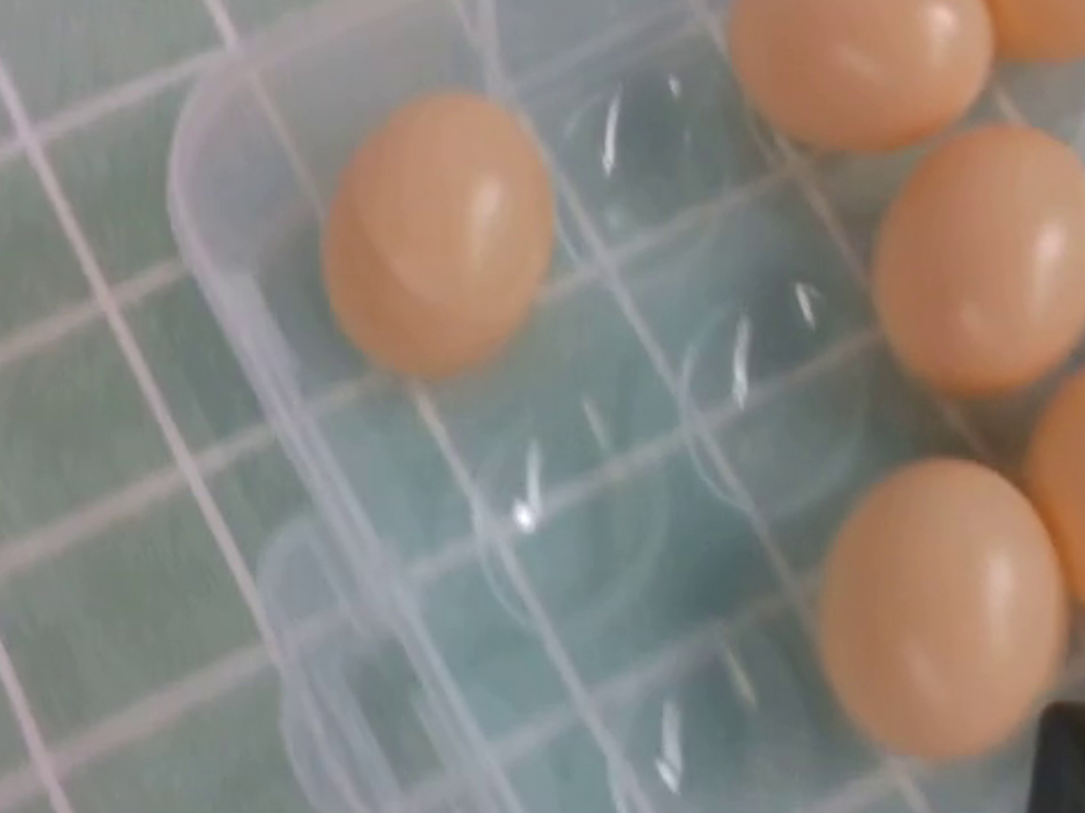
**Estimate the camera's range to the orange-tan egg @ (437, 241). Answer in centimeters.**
Somewhere near 26.4 cm.

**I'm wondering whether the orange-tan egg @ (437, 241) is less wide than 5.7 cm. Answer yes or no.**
yes

